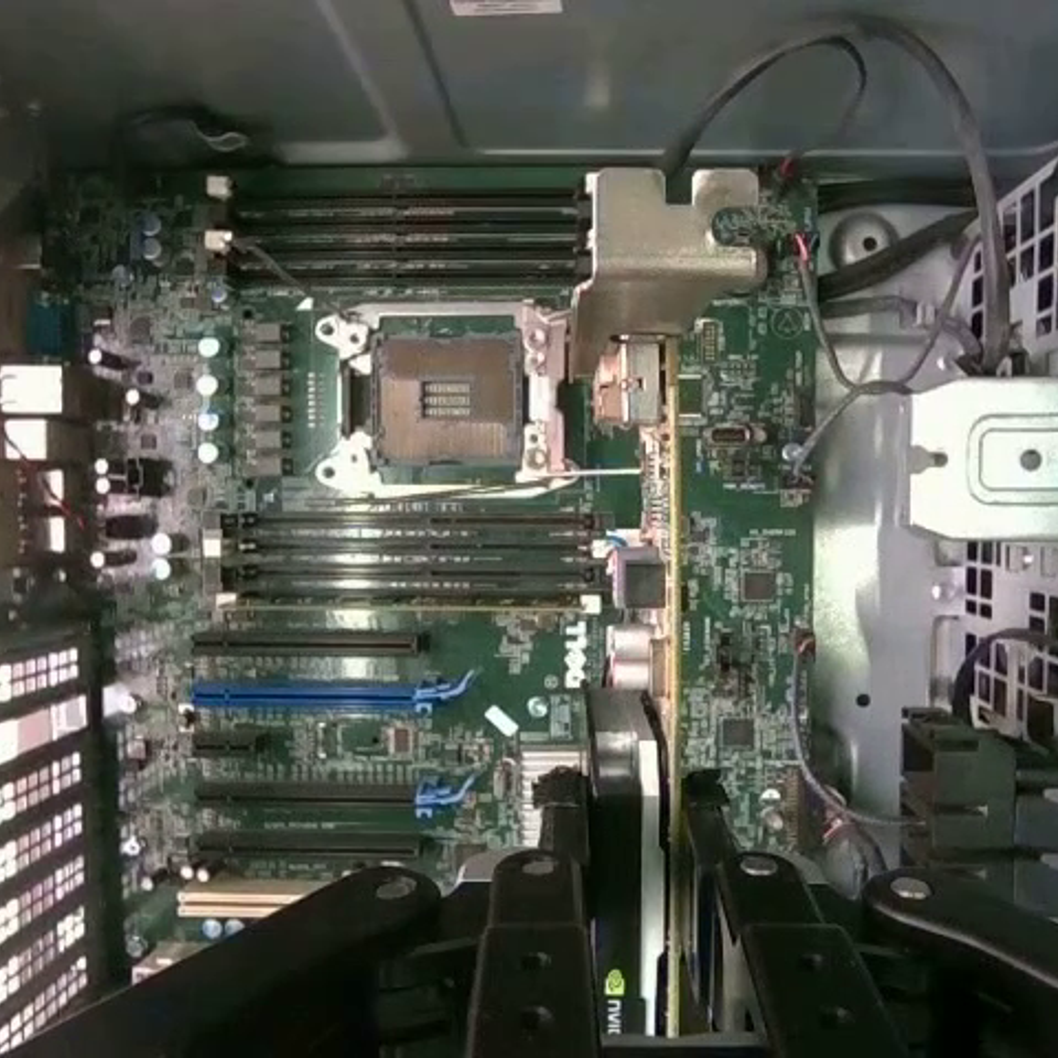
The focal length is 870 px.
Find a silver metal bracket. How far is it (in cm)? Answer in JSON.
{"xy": [1015, 457], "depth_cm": 25.7}
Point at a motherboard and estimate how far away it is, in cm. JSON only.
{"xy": [397, 534], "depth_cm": 34.1}
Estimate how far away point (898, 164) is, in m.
0.334
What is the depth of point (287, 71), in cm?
27.2
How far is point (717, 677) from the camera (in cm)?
34.2
